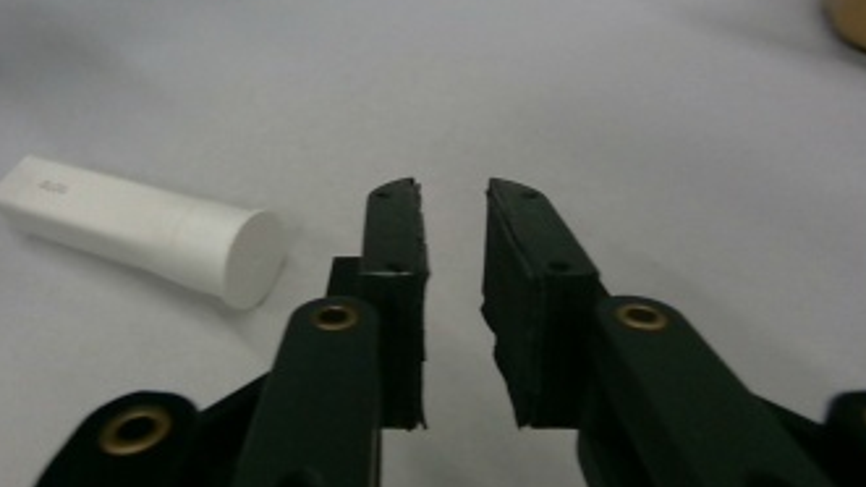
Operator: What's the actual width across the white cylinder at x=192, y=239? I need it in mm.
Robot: approx. 22 millimetres
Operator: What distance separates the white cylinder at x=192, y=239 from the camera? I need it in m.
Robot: approx. 0.143 metres
